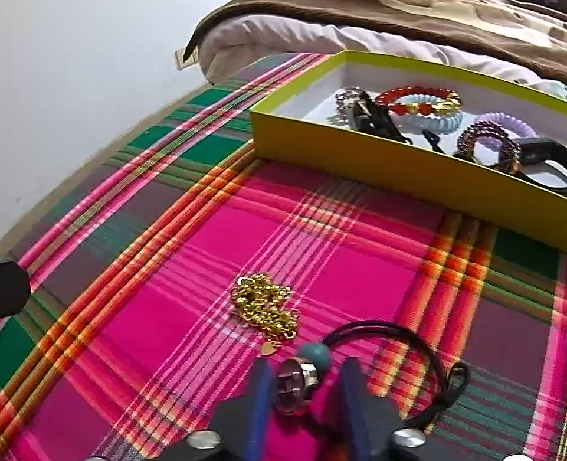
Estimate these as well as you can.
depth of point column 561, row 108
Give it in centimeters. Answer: Around 21.7 centimeters.
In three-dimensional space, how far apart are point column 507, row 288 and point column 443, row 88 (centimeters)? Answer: About 19.8 centimeters apart.
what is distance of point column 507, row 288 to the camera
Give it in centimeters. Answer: Looks like 14.0 centimeters.
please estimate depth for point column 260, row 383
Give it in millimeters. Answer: It's roughly 98 millimeters from the lens.
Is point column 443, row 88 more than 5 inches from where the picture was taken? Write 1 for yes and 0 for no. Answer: 1
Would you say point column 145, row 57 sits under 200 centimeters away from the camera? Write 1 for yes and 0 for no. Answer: 1
